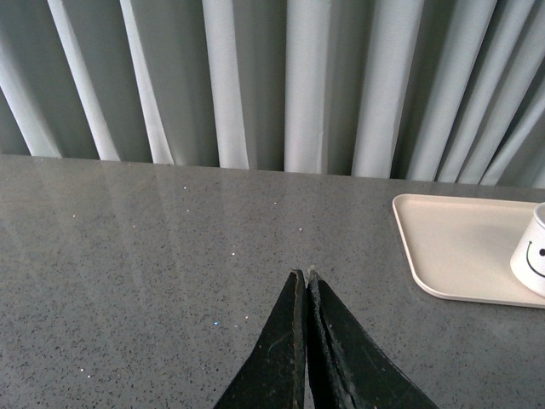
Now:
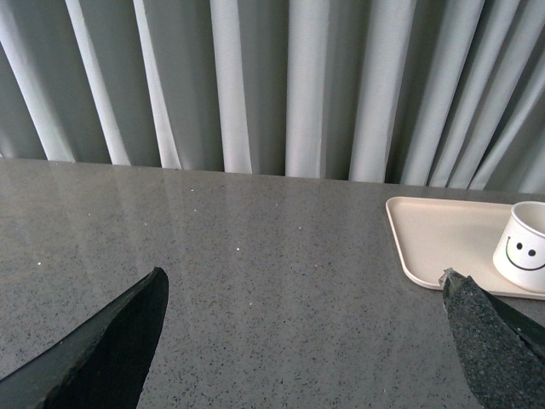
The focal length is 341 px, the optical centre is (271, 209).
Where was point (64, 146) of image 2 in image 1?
[48, 141]
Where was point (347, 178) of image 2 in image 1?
[349, 173]
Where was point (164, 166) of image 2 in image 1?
[156, 161]
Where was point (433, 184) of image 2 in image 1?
[441, 179]
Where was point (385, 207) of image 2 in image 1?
[391, 206]
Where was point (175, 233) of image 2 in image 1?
[166, 236]
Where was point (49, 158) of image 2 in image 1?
[33, 154]
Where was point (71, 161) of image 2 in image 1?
[57, 156]
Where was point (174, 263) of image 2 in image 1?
[163, 271]
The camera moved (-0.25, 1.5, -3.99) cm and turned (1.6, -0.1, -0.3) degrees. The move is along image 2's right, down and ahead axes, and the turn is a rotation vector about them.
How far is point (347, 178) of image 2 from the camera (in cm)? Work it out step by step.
Same point in image 1: (349, 173)
Lens distortion: small
Corrected for the turn = (349, 173) rotated by (-1.6, 0.1, 0.3) degrees = (350, 183)
Parallax in y = 183 - 178 = 5 px, too small to triangulate
Depth by eye ~ 73.1 cm
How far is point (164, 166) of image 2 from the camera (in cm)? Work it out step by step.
Same point in image 1: (156, 161)
Lens distortion: small
Corrected for the turn = (156, 161) rotated by (-1.6, 0.1, 0.3) degrees = (157, 170)
Parallax in x = 157 - 164 = -7 px, too small to triangulate
Depth by eye ~ 72.9 cm
